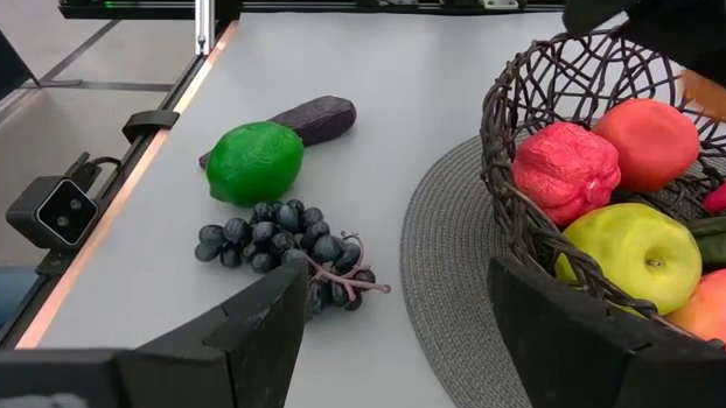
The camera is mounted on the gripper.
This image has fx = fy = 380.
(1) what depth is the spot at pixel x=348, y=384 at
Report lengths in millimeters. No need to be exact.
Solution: Approx. 241 mm.
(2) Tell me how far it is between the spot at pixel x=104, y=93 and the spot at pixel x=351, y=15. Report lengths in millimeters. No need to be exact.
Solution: Approx. 1844 mm.
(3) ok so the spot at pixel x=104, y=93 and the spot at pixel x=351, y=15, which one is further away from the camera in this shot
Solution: The spot at pixel x=104, y=93.
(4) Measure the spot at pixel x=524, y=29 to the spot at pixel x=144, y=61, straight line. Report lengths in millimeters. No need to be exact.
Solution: Approx. 2169 mm.
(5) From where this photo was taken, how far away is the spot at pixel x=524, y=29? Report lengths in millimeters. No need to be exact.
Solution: Approx. 523 mm.
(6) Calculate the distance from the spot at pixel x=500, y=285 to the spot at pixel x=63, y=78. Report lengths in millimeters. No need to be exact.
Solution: Approx. 2565 mm.
